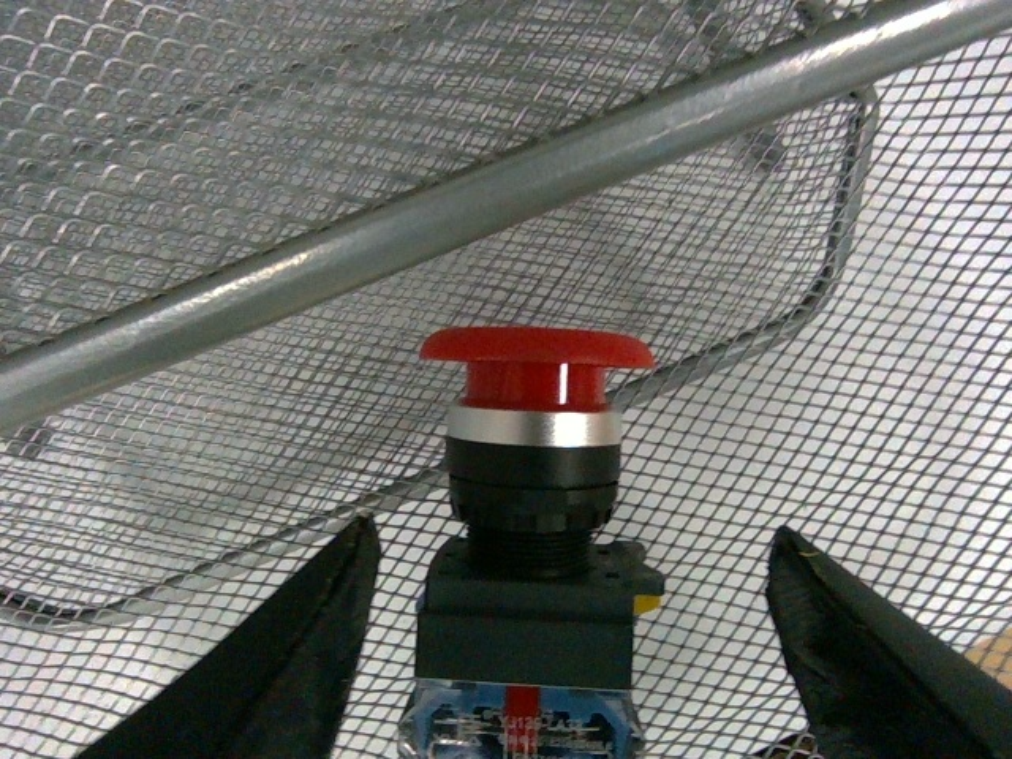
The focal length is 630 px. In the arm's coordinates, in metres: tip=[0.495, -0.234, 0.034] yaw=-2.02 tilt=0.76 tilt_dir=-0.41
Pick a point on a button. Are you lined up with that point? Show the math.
Button: pixel (536, 476)
Where the gripper would land if it went straight down: (560, 521)
Offset right in the picture: about -0.004 m
Offset up in the picture: about 0.007 m
Picture right, in the arm's axes = (cos(yaw), sin(yaw)) = (cos(-2.02), sin(-2.02)) = (-0.434, -0.901)
Picture up, in the arm's axes = (-sin(yaw), cos(yaw)) = (0.901, -0.434)
Move = offset right * picture right + offset up * picture up = -0.004 * (-0.434, -0.901) + 0.007 * (0.901, -0.434) = (0.008, 0.001) m
Goal = tip + move = (0.495, -0.234) + (0.008, 0.001) = (0.503, -0.233) m
Length of the move = sqrt(0.008^2 + 0.001^2) = 0.008 m
Lined up (within 0.02 m)? 0.008 < 0.02, so yes
